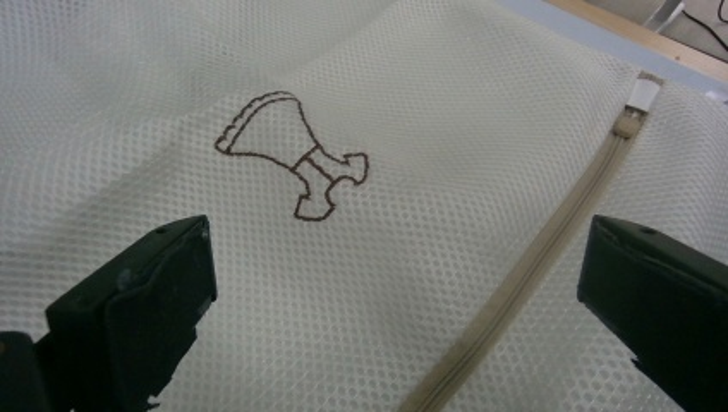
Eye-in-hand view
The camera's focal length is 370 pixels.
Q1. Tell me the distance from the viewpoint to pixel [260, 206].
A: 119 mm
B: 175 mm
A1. B

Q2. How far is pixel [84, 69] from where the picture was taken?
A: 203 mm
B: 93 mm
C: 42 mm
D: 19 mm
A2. A

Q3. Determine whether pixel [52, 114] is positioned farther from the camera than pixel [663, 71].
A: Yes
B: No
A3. B

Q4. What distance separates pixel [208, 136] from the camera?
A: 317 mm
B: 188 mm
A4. B

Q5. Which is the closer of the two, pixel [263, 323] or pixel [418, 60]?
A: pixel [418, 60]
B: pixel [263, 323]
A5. B

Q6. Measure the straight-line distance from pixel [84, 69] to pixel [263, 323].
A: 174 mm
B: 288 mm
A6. A

